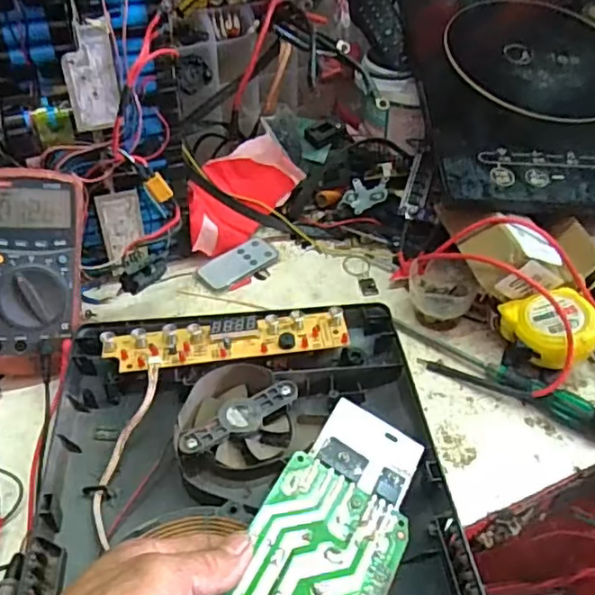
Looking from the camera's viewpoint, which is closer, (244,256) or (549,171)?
(549,171)

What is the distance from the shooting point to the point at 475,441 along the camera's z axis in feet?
1.632

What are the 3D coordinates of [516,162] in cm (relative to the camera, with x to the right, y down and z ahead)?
(20.2, -12.5, 57.8)

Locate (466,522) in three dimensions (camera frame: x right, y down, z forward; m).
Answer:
(0.121, 0.161, 0.447)

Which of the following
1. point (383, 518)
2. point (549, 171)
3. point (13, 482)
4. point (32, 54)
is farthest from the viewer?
point (549, 171)

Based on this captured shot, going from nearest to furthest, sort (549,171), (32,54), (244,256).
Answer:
(32,54), (549,171), (244,256)

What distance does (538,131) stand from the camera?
604 millimetres

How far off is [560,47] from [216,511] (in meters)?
0.620

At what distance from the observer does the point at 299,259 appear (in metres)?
0.671

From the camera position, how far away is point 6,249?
49.4 centimetres

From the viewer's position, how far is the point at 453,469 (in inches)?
18.81

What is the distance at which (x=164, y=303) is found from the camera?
0.617 meters

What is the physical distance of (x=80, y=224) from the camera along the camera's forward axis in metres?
0.516

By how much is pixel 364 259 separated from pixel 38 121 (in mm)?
344

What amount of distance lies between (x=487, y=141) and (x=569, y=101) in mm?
117

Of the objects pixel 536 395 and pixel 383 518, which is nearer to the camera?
pixel 383 518

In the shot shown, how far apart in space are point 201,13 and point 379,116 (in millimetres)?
236

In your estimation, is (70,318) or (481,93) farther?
(481,93)

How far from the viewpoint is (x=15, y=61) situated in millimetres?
503

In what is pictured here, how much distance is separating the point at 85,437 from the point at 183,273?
0.725ft

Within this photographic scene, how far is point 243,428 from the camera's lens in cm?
45.9

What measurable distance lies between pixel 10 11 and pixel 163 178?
0.177 metres

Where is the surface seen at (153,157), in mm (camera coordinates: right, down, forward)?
(-131, -127, 558)
